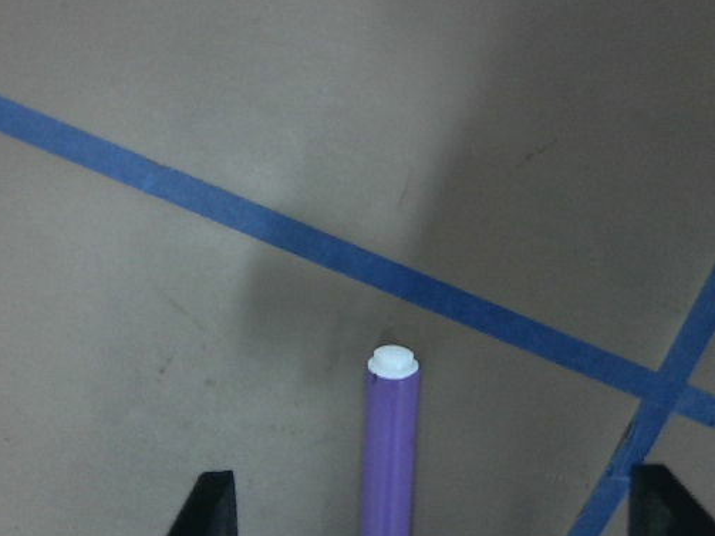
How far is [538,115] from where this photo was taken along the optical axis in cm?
18.9

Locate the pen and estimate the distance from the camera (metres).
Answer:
[388,474], 0.206 metres

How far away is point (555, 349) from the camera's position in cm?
20.5

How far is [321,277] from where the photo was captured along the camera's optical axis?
0.667 ft

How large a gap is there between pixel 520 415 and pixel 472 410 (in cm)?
1.6

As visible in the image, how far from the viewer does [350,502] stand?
221 mm

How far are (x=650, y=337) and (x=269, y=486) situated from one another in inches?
5.17

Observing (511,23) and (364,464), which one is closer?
(511,23)

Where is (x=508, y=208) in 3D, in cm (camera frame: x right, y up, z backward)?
(4.5, 1.8, -19.5)

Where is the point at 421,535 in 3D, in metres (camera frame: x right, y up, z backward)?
(0.021, -0.089, -0.223)

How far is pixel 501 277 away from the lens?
200 mm

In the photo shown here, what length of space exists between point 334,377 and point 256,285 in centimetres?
3.8

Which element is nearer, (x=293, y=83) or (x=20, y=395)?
(x=293, y=83)

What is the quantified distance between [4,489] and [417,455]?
138mm

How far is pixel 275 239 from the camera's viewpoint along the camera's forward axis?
0.659 ft

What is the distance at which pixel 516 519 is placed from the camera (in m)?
0.220

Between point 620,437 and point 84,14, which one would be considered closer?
point 84,14

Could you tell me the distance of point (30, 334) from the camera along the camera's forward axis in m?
0.212
